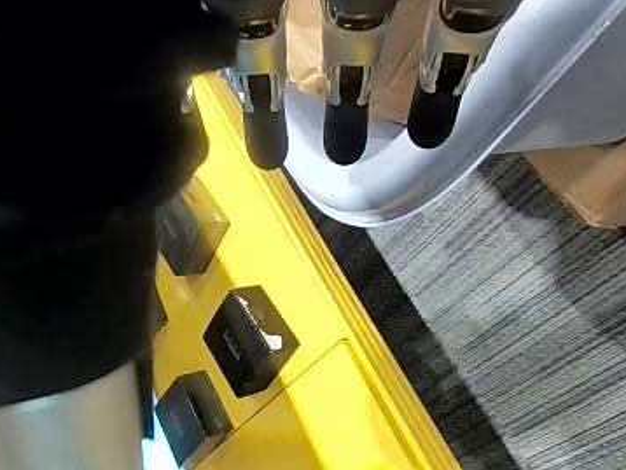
(1) How far off is pixel <611, 441> from whoever took this picture, in centimetres?
Solution: 59.9
(2) depth check: pixel <558, 268> beyond pixel <65, 444>? Answer yes or no.
Solution: yes
(3) For this image, determine the depth of pixel <432, 306>. I need it in centimetres.
Solution: 74.8
